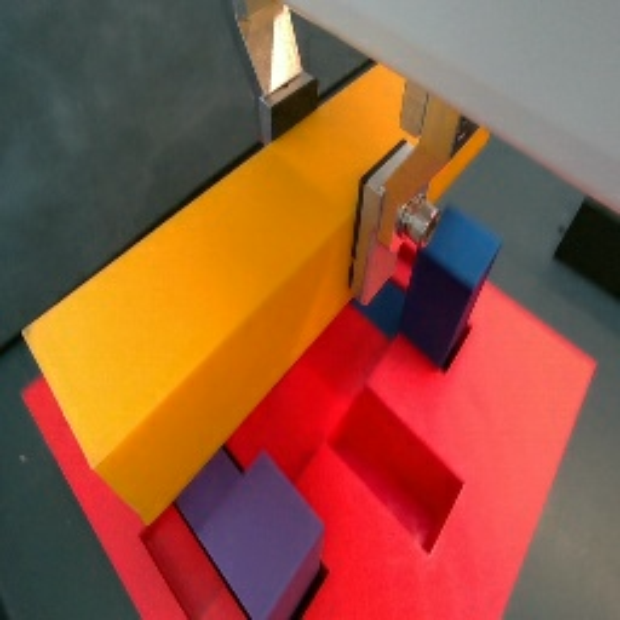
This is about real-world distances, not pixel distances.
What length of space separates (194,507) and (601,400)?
277 millimetres

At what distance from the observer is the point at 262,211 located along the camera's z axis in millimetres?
113

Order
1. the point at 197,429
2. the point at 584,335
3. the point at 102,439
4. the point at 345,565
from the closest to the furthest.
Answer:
the point at 102,439 → the point at 197,429 → the point at 345,565 → the point at 584,335

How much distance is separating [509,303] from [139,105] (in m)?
0.31

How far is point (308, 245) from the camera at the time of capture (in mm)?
108

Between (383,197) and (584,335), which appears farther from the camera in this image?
(584,335)

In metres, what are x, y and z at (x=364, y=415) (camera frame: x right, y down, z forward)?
(0.036, 0.045, 0.224)

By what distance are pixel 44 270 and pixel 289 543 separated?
266mm

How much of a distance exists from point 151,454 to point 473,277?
146 millimetres

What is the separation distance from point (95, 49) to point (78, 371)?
300mm

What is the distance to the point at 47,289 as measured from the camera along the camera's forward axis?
11.38 inches

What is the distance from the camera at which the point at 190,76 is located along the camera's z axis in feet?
1.14

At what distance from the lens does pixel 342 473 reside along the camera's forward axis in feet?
0.61

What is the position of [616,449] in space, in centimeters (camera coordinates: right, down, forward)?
(20.8, 6.8, 24.9)

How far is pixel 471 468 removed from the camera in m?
0.19

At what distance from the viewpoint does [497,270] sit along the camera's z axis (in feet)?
1.06

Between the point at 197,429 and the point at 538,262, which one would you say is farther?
the point at 538,262

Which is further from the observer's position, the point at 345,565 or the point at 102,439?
the point at 345,565

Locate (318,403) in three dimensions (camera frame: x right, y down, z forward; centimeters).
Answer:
(0.9, 3.8, 21.5)

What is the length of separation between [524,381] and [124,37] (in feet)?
1.17

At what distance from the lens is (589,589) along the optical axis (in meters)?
0.21

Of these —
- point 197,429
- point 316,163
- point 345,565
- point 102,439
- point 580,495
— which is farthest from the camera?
point 580,495

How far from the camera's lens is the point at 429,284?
0.19m
